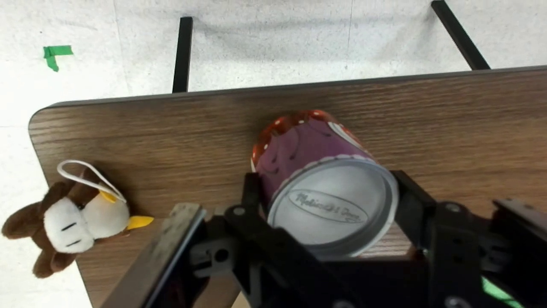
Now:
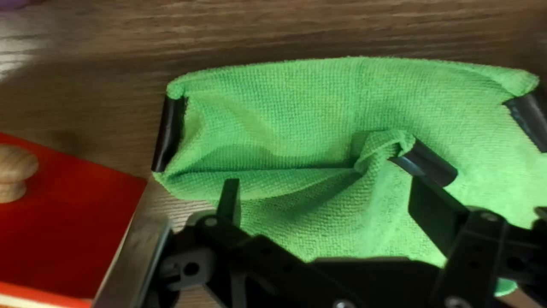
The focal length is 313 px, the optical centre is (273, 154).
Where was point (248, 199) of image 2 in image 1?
out of view
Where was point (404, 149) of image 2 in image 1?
out of view
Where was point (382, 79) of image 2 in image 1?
out of view
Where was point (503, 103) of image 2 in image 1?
out of view
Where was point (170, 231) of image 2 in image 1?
on the gripper
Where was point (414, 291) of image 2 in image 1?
on the gripper
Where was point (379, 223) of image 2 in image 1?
out of view
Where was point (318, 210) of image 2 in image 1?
out of view
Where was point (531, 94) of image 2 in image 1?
out of view
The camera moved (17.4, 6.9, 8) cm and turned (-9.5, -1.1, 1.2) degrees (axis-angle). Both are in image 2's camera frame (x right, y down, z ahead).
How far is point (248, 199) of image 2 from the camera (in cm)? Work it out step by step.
In image 1: out of view, so can't triangulate
Estimated depth ~ 19.0 cm
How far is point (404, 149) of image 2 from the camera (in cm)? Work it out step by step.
In image 1: out of view, so can't triangulate
Estimated depth ~ 17.5 cm
